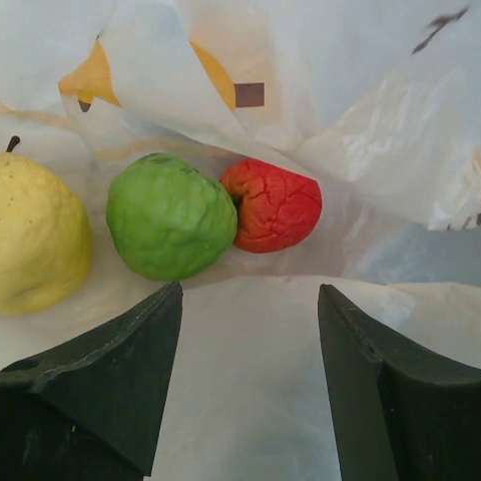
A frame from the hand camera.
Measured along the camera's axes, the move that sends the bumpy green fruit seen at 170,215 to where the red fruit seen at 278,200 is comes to 5.7 cm to the right, 1.1 cm up and 2.9 cm forward.
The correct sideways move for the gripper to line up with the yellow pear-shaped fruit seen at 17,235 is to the left.
